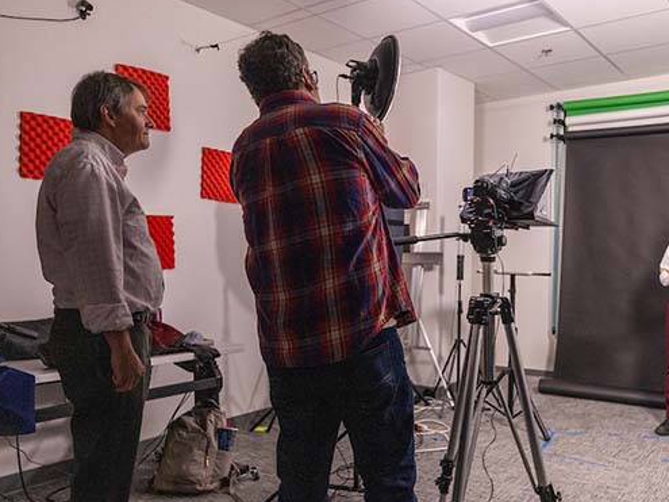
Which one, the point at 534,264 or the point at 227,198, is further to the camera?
the point at 534,264

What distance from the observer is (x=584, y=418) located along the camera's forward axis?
393 cm

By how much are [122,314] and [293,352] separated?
0.53 m

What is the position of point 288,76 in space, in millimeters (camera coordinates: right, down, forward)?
(-99, -403, 1501)

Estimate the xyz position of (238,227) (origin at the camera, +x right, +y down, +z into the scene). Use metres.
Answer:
(-0.60, -0.13, 4.07)

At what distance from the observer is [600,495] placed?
2.57 m

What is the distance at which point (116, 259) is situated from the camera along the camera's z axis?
5.56ft

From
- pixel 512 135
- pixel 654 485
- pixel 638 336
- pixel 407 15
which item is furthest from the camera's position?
pixel 512 135

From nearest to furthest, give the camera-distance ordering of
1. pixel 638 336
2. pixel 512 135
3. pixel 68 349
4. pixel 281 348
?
pixel 281 348 < pixel 68 349 < pixel 638 336 < pixel 512 135

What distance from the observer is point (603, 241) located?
4.79 m

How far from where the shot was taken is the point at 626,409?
163 inches

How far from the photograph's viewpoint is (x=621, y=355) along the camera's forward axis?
4.57 metres

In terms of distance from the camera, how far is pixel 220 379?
10.7 ft

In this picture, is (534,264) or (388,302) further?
(534,264)

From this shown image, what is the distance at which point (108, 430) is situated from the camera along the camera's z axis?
1.74 m

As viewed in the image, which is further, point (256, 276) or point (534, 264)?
point (534, 264)

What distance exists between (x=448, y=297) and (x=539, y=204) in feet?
6.60

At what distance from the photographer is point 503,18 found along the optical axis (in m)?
3.81

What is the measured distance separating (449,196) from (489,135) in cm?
105

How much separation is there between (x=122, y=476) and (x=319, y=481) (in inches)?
25.3

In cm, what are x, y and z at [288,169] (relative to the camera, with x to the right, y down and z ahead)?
(-10, -18, 142)

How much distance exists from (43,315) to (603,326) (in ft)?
12.8

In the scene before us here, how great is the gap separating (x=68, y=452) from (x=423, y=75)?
11.8 feet
